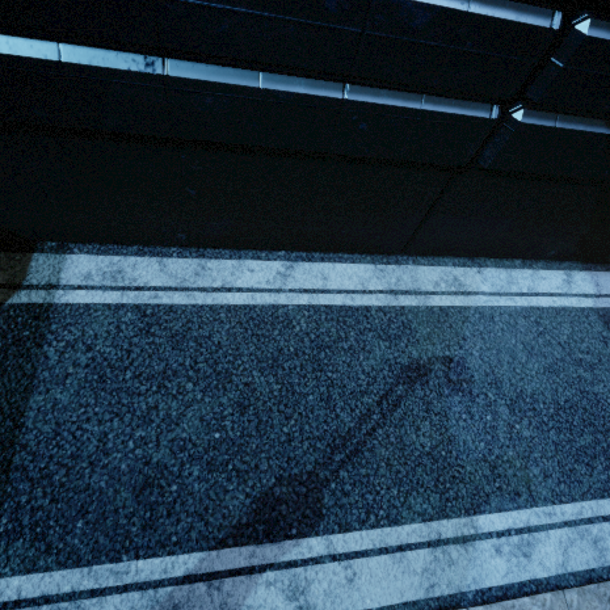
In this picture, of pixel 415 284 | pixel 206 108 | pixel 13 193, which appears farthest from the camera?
pixel 415 284

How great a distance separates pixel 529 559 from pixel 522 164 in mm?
4693

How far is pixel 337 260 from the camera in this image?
6465 millimetres

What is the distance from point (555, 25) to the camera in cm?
301

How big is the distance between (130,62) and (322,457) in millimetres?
4531

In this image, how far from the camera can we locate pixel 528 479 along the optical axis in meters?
5.52

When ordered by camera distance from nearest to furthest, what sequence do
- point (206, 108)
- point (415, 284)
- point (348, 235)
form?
1. point (206, 108)
2. point (348, 235)
3. point (415, 284)

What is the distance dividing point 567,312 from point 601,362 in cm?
91

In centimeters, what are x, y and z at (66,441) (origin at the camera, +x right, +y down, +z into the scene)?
(-256, 145, 496)

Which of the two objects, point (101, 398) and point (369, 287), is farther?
point (369, 287)

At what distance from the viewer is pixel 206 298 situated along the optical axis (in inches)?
232

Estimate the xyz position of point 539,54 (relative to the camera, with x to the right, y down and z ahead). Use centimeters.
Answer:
(199, -213, 322)

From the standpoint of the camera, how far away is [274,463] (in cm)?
517

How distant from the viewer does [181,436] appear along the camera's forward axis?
515 cm

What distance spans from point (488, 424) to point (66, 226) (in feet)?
20.1

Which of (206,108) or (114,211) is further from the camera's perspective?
(114,211)

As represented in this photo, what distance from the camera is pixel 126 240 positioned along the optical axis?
19.3 ft

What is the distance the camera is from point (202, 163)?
15.0ft

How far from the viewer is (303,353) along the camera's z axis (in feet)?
18.9

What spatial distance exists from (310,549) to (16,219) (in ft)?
17.0

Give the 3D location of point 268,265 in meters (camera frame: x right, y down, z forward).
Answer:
(-0.53, -0.60, 6.24)

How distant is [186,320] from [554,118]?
492 cm

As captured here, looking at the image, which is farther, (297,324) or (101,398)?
(297,324)
